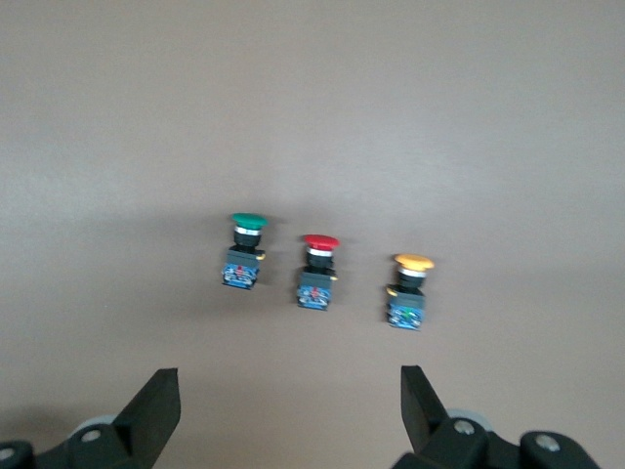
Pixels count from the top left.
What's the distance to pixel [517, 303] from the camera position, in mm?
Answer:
430 mm
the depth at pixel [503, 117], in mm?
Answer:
407 mm
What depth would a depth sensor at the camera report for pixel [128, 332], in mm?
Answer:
438 mm
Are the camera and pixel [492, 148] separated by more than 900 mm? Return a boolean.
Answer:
false
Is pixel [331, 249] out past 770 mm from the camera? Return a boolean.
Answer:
false
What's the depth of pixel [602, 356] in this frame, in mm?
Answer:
435 mm
